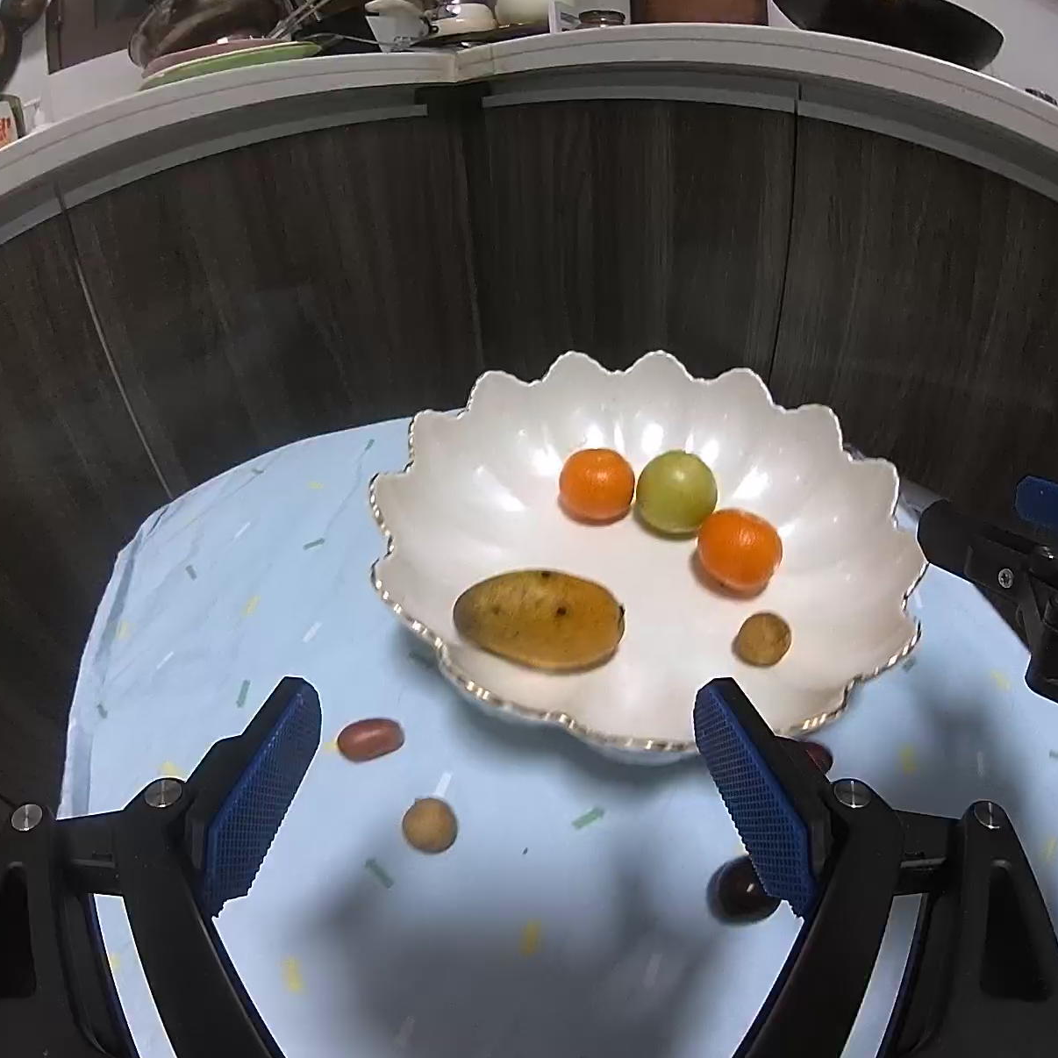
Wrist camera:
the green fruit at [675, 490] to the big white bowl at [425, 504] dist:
14 cm.
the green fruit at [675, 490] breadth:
5 cm.
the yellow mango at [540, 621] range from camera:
22 cm.
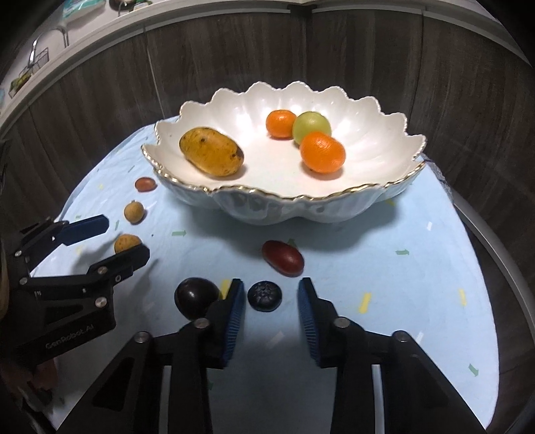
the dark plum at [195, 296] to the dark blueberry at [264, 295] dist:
4 cm.
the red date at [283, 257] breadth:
2 cm.
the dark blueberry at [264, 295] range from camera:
12 cm.
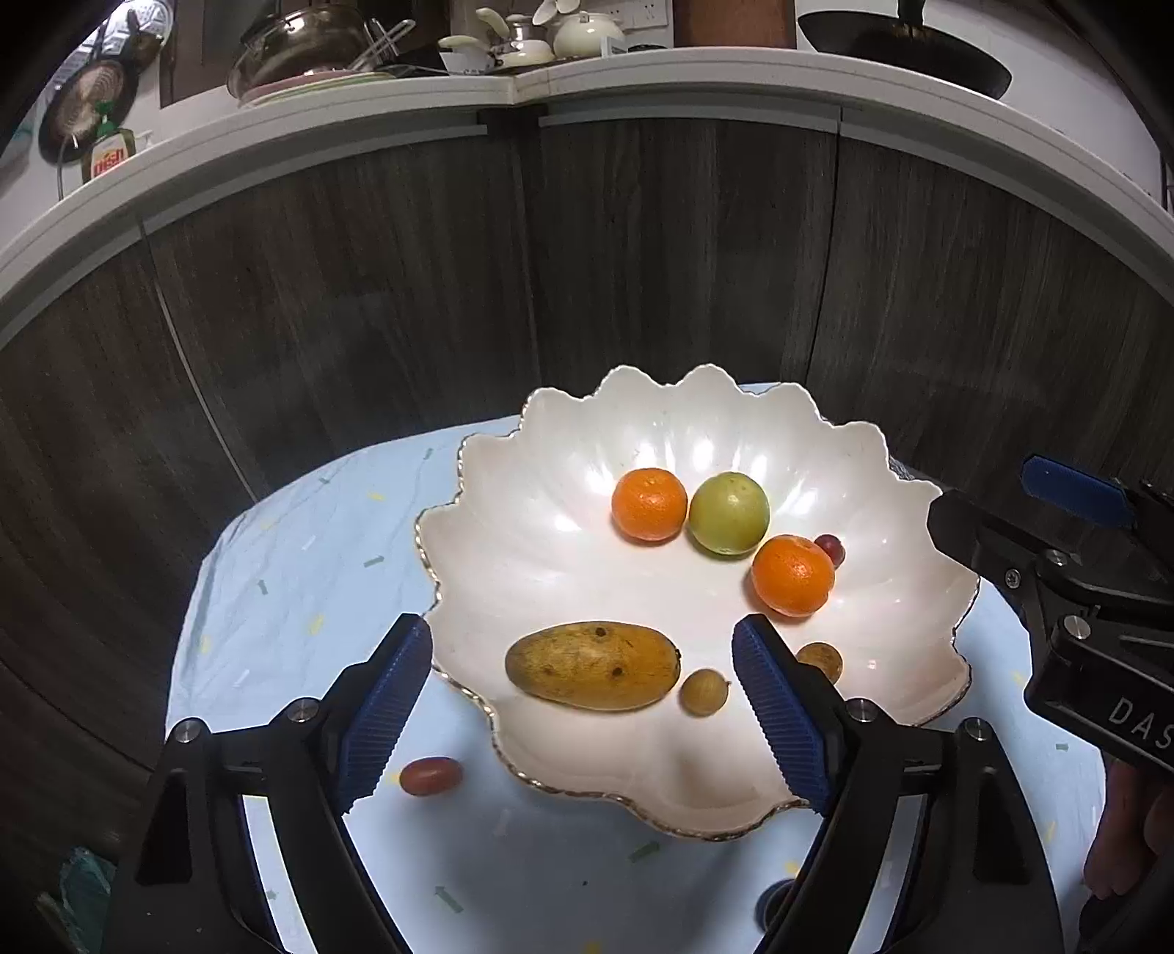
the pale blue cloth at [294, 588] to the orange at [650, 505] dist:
24 cm.
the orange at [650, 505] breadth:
4 cm.
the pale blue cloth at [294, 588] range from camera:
26 cm.
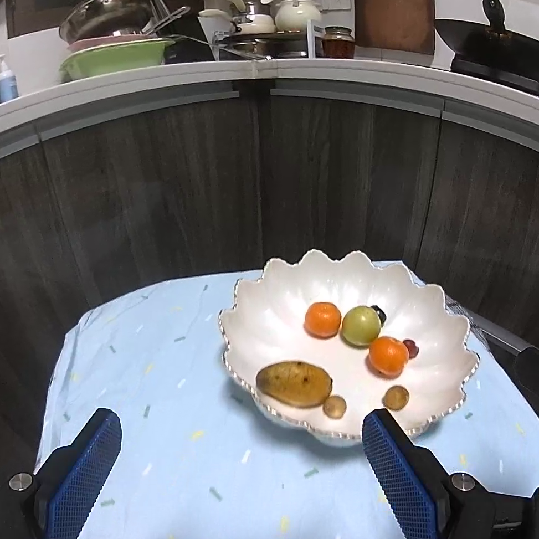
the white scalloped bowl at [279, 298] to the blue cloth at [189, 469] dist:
24 cm.
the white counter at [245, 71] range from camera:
53 cm.
